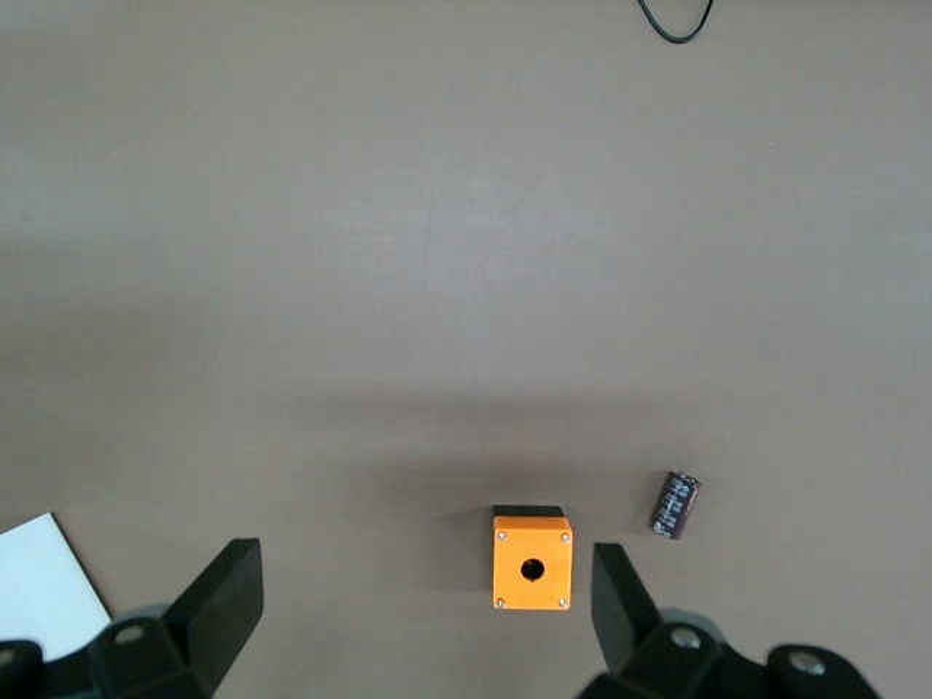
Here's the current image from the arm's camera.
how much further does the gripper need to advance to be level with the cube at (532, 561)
The approach-axis offset between the TCP and the cube at (532, 561) is 35.6 cm.

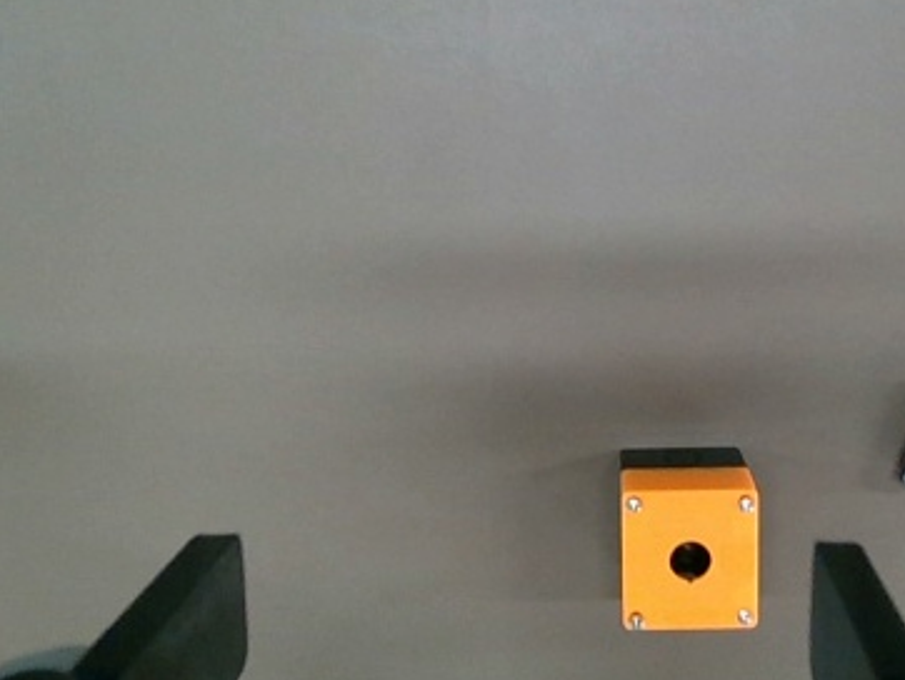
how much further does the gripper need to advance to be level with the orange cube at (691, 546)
The approach-axis offset between the TCP and the orange cube at (691, 546) is 35.0 cm.

